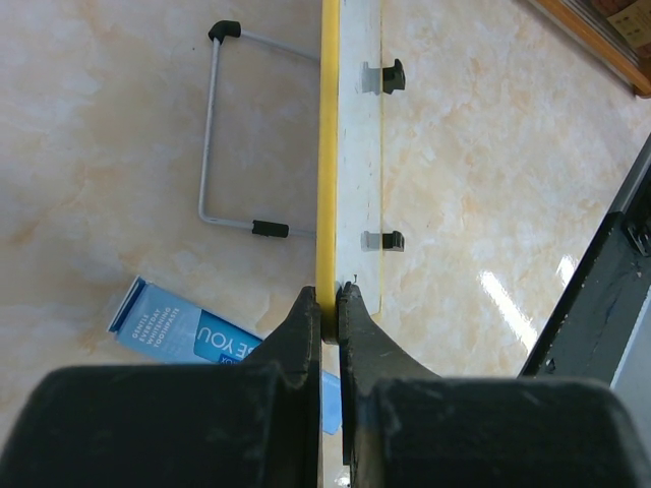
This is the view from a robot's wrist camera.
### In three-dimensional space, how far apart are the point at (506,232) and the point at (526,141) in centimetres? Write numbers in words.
Twelve centimetres.

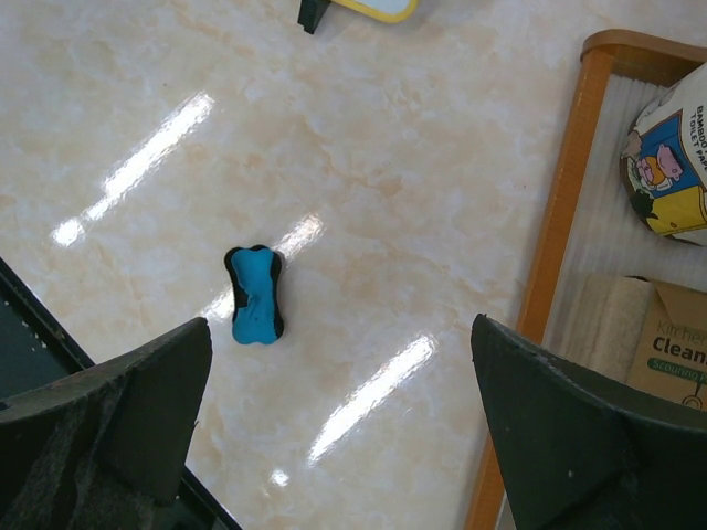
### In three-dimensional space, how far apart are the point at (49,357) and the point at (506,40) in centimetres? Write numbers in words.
Forty-five centimetres.

